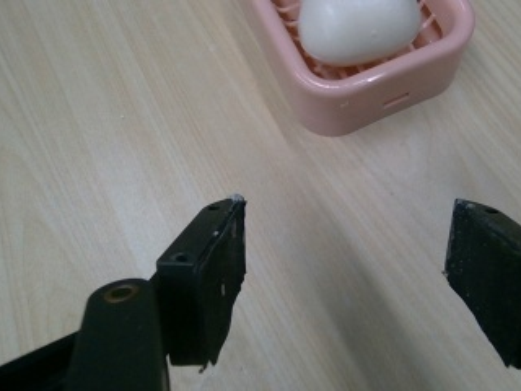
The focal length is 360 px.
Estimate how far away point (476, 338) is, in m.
0.143
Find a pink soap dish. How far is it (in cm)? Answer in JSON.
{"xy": [339, 98], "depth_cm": 14.4}
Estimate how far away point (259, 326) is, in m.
0.149
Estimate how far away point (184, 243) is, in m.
0.073
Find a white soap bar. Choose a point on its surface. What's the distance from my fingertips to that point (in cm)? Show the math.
Where the fingertips would meet: pixel (340, 215), depth: about 11.2 cm
White soap bar: pixel (354, 31), depth: about 13.8 cm
Ahead = object depth - fingertip depth = 13.8 - 11.2 = 2.6 cm
Right of the fingertips: about 0.8 cm
Down from the fingertips: about -7.0 cm
Distance = sqrt(ahead^2 + right^2 + down^2) = sqrt(2.6^2 + 0.8^2 + (-7.0)^2) = 7.5 cm
